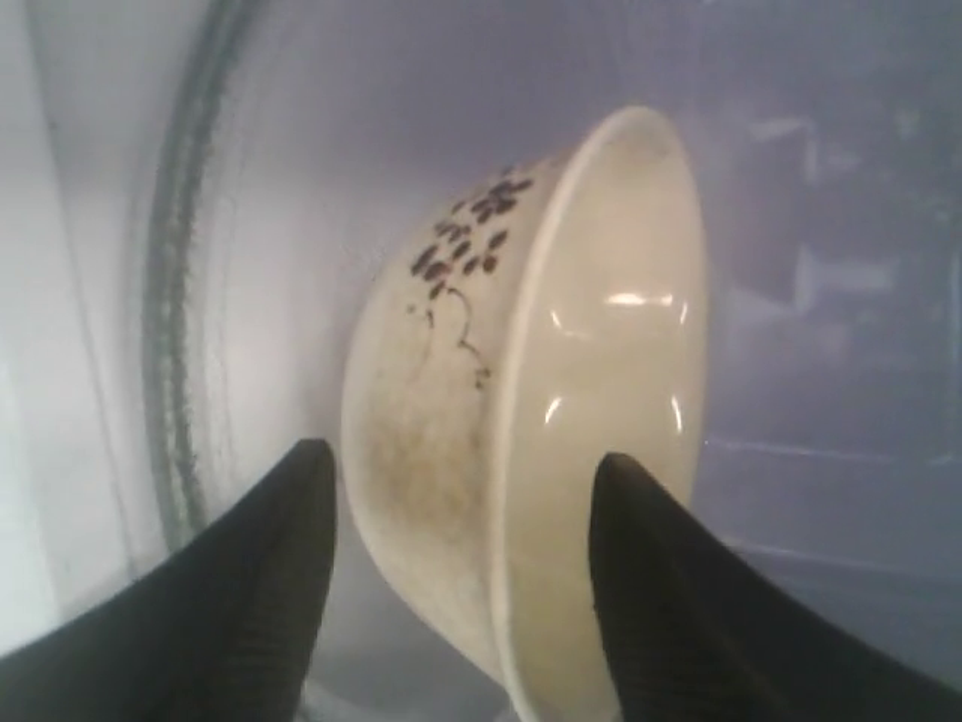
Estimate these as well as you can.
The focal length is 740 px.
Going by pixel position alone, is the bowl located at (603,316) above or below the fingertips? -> above
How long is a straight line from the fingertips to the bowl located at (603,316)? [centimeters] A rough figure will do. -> 9
